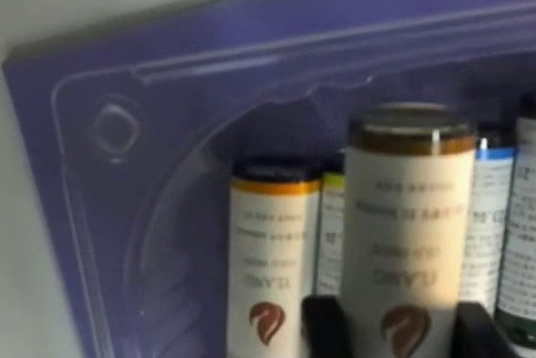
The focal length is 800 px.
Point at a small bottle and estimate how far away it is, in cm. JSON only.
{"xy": [407, 238], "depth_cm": 16.2}
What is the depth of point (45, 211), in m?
0.244
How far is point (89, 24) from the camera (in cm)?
22.8
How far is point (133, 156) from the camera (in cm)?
23.5
